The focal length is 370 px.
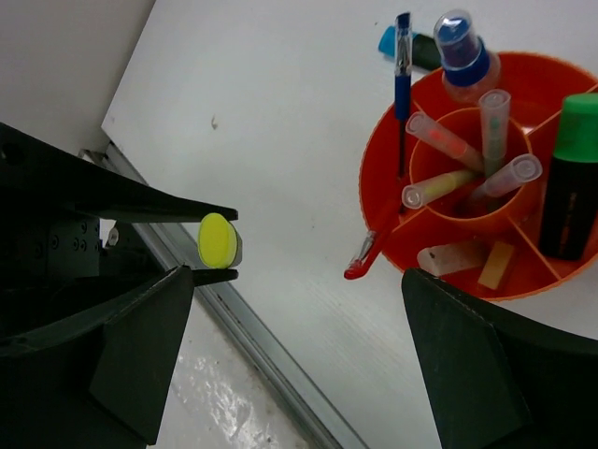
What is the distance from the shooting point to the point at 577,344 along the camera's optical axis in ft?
0.227

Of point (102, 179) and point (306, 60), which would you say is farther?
point (306, 60)

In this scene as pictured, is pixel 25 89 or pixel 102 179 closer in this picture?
pixel 102 179

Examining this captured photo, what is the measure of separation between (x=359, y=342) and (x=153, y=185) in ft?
1.281

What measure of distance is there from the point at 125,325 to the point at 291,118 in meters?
0.359

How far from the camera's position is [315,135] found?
0.398 metres

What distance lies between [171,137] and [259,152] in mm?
183

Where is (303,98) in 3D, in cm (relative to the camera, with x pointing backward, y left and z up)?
(-41.4, -0.8, 14.0)

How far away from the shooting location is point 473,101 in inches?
8.22

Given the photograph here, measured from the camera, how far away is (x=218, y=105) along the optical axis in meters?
0.496

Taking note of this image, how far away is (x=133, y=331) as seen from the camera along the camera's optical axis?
0.321 ft

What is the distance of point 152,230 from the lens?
21.84 inches

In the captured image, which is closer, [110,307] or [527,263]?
[110,307]

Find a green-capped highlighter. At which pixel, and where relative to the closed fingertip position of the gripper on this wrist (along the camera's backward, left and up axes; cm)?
(572, 178), offset (-5.1, -15.2, 4.5)

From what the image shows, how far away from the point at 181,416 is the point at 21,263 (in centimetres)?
39.8

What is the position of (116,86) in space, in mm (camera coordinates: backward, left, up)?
(-671, 330, 251)

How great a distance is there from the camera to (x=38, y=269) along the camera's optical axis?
0.153 metres

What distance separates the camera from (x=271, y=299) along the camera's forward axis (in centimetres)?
40.6
